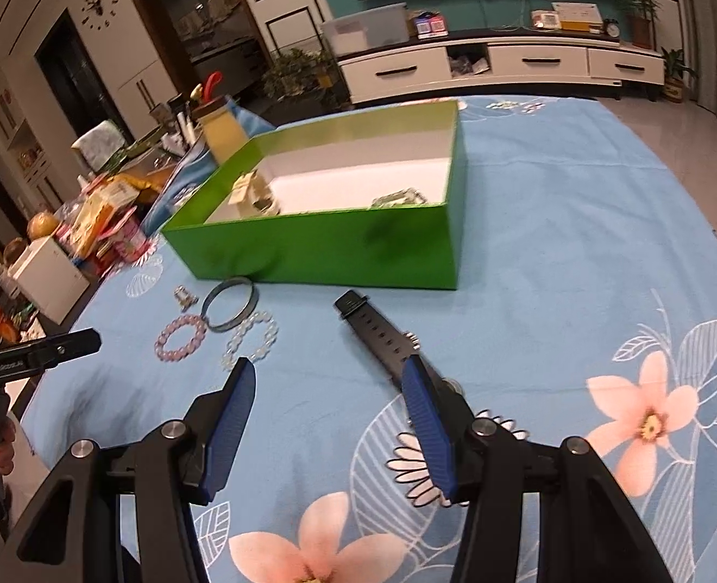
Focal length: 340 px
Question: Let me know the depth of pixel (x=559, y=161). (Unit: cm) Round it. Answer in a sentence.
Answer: It's about 31 centimetres away.

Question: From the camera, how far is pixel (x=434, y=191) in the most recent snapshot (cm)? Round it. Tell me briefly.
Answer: 32 centimetres.

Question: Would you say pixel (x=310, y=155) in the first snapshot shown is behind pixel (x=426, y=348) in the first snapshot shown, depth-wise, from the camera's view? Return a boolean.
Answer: True

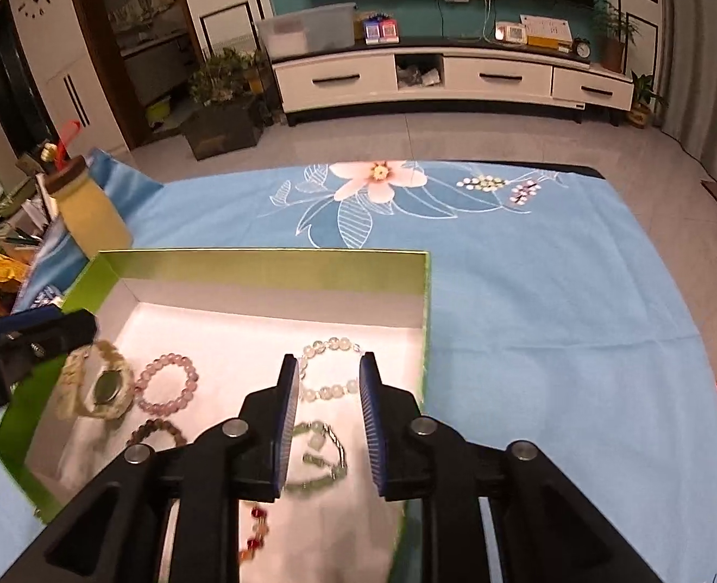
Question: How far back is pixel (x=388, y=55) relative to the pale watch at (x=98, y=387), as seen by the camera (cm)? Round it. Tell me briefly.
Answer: Close to 109 centimetres.

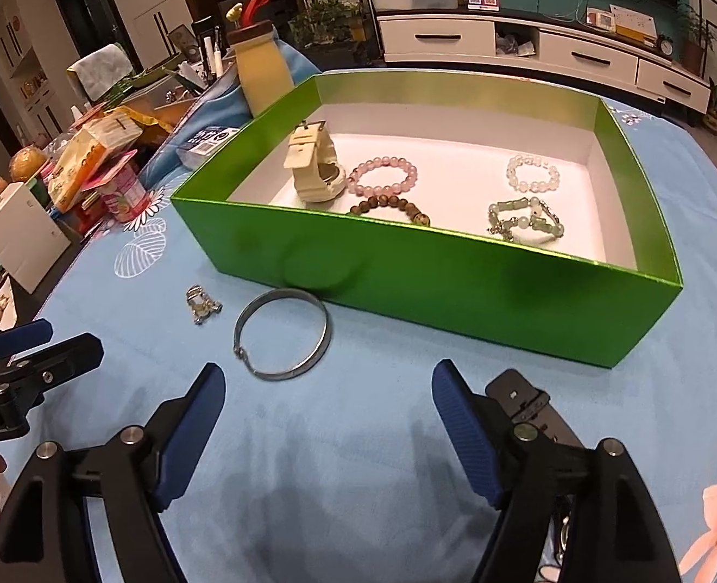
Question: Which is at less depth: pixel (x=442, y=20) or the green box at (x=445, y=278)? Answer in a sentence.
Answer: The green box at (x=445, y=278) is closest.

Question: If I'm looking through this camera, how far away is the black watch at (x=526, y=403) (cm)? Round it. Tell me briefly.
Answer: Somewhere near 12 centimetres.

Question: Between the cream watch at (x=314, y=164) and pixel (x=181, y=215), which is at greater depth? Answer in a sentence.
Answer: It would be the cream watch at (x=314, y=164).

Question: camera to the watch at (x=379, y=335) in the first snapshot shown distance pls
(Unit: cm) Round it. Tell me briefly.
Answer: 19 centimetres.

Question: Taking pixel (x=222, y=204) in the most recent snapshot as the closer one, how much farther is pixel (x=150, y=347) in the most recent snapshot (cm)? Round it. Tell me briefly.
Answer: Approximately 4 centimetres.

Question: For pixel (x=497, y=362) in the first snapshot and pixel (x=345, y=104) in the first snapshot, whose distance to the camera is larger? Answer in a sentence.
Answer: Pixel (x=345, y=104) in the first snapshot is further away.

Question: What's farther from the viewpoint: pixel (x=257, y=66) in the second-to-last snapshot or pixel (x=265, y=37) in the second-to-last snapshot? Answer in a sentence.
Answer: Pixel (x=257, y=66) in the second-to-last snapshot is farther.

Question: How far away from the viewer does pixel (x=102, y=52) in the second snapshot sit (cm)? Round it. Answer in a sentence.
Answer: Its depth is about 140 centimetres.

